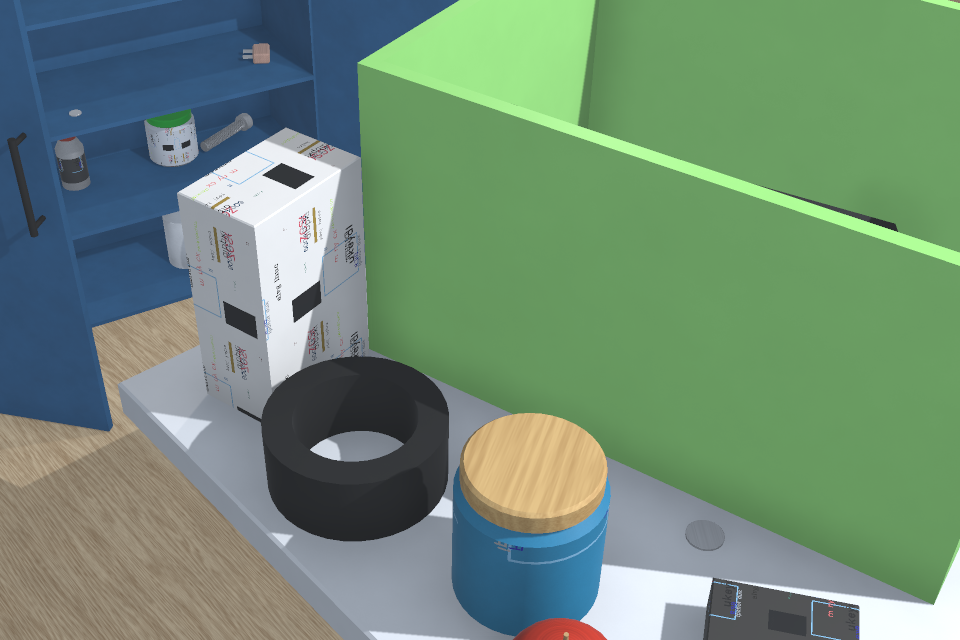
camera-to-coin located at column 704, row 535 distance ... 73.8 centimeters.
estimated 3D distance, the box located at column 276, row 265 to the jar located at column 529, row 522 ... 22.8 centimeters.
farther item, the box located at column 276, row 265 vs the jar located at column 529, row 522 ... The box.
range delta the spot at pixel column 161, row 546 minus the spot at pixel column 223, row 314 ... 105.3 centimeters.
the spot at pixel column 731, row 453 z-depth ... 73.0 centimeters.
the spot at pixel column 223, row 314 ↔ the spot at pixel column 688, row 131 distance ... 41.1 centimeters.
